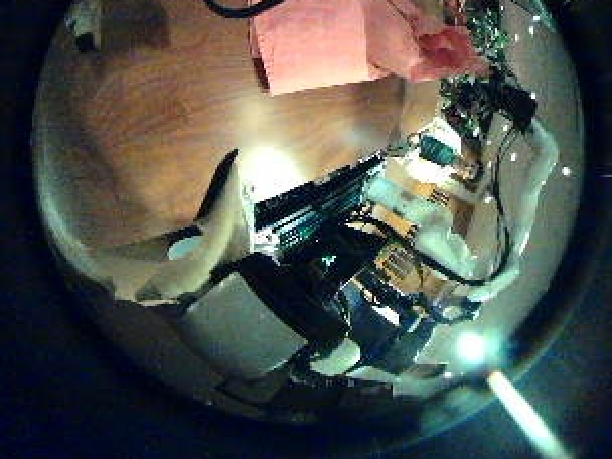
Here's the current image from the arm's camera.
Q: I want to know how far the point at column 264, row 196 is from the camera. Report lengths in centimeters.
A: 20.1 cm
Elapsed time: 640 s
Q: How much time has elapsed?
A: 640 s
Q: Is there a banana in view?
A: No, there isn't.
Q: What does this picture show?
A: A fisheye view of a wooden surface with a cluttered pile of dark and pale objects, cables and something pink on it.
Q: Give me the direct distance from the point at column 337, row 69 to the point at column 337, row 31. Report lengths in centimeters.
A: 4.8 cm
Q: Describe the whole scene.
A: A round fisheye view, dark around the edges, shows a brown wood-grain surface with a pink item near the top. A jumble of dark, white and tan objects with a black cable fills the middle and right. There is a bright glare on the wood and a glowing spot of light at the lower right.
